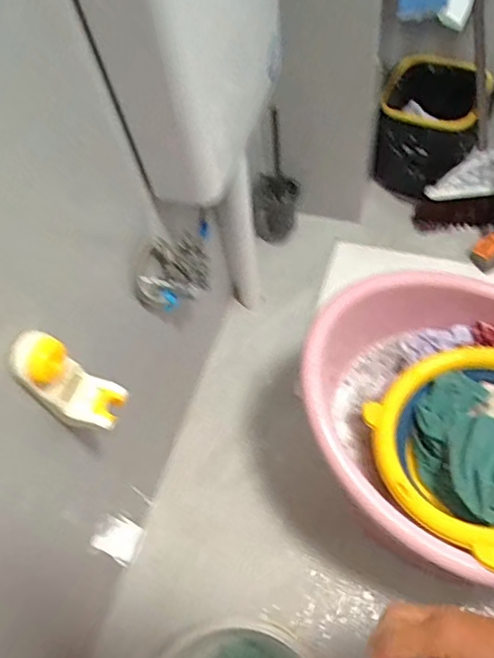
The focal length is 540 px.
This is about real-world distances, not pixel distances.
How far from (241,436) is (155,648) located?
389 millimetres

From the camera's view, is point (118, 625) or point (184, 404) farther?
point (184, 404)

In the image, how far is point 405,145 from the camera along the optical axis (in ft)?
3.890

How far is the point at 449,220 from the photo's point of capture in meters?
1.289

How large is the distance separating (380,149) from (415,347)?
1.788ft

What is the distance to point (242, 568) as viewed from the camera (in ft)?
3.208

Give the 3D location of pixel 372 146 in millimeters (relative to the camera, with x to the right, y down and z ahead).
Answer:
(289, -421, 1220)

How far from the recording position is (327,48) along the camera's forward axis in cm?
106.3

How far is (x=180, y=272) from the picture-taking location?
2.789ft

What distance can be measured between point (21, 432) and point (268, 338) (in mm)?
581

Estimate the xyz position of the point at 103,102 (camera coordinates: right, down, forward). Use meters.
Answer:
(-0.170, -0.268, 0.631)

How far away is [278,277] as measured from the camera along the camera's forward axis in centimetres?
125.4

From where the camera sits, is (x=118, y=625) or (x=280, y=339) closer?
(x=118, y=625)

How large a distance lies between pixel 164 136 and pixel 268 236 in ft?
2.107

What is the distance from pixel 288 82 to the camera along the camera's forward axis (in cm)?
115.1

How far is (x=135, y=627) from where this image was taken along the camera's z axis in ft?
3.029

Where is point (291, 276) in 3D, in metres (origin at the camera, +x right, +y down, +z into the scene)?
(0.107, -0.125, 1.267)

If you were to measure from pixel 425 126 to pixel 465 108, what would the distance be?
22.2cm

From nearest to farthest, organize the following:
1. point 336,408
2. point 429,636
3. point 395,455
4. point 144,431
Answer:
point 429,636, point 395,455, point 336,408, point 144,431

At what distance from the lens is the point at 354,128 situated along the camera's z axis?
1193 millimetres

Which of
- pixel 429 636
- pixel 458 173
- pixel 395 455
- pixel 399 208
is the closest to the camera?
pixel 429 636

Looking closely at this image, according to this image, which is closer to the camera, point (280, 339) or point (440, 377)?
point (440, 377)

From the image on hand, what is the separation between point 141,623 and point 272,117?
0.966 metres
